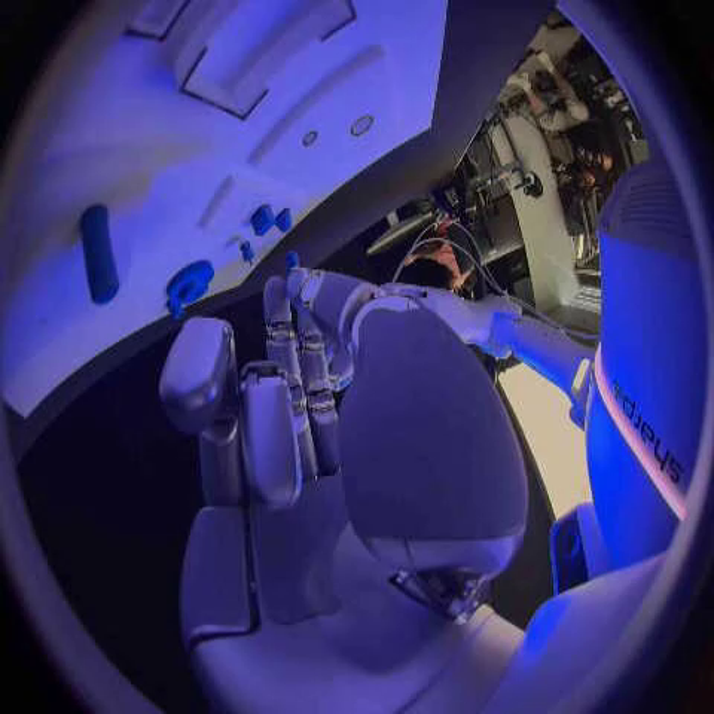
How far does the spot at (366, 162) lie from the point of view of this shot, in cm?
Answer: 21.2
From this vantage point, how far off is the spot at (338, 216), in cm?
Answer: 37.0
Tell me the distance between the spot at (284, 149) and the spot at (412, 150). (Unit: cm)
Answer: 21.9
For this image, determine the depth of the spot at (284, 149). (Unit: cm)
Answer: 11.8
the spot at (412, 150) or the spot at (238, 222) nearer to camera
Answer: spot at (238, 222)
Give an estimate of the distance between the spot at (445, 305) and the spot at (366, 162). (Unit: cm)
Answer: 23.6
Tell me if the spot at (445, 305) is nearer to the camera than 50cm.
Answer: yes
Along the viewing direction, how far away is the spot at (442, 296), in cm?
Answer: 34.2
